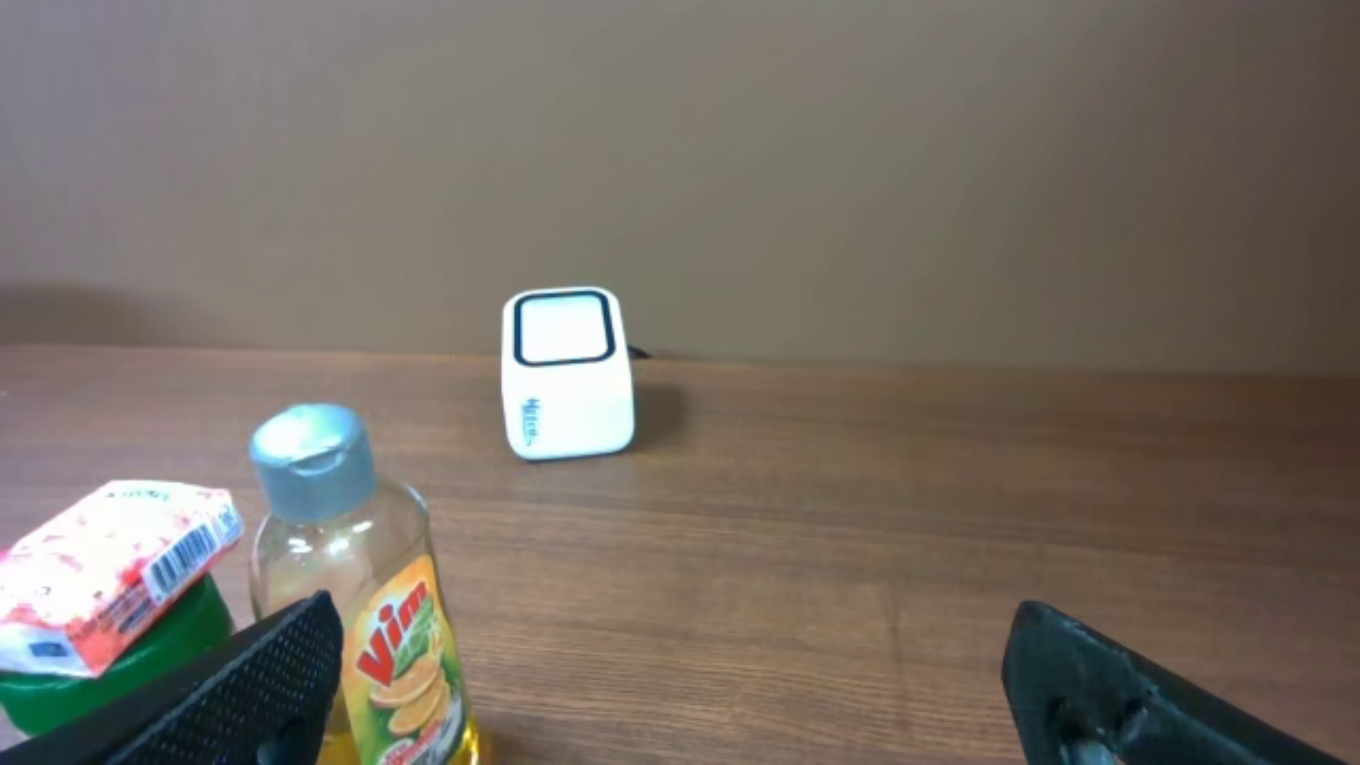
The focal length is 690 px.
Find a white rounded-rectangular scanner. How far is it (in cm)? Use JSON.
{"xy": [564, 347], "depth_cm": 49.9}
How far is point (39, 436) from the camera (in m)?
0.542
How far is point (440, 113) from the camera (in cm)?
57.3
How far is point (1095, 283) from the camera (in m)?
0.572
